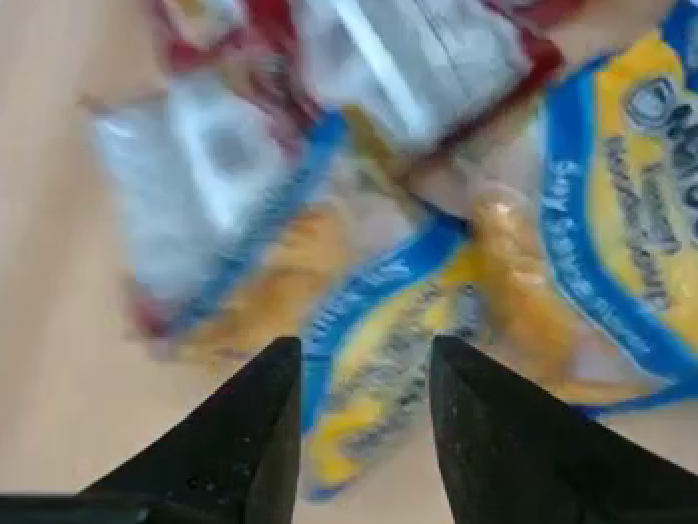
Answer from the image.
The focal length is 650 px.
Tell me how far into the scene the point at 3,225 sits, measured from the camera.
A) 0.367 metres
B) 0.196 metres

A)

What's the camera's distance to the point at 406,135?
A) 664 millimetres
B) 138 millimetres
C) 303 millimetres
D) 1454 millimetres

C)

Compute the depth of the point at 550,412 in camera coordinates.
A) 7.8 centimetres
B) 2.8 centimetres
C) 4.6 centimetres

A)

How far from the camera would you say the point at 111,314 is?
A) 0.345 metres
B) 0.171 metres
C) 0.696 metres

A)

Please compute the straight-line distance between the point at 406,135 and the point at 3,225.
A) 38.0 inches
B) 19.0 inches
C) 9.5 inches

C)

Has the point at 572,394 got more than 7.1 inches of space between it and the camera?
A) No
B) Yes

B)

